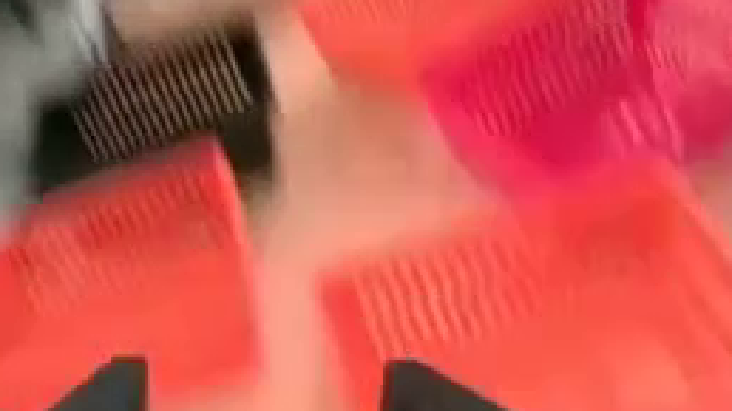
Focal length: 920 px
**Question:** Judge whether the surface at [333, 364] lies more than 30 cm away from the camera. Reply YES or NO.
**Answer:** YES

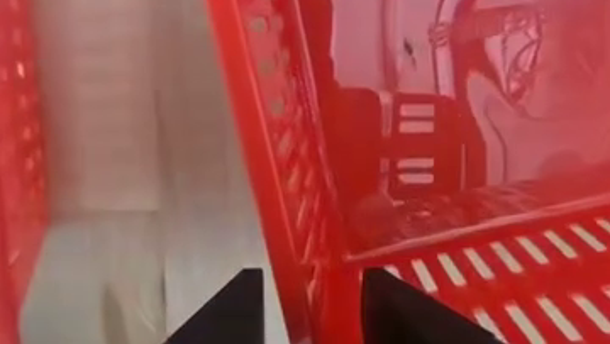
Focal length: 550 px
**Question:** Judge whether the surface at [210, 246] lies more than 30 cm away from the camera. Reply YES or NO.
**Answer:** NO

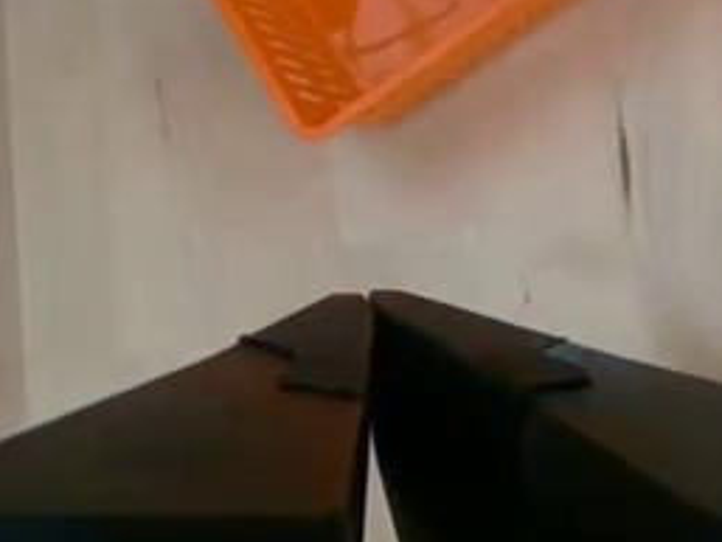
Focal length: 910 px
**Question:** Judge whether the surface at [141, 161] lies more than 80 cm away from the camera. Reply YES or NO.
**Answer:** NO

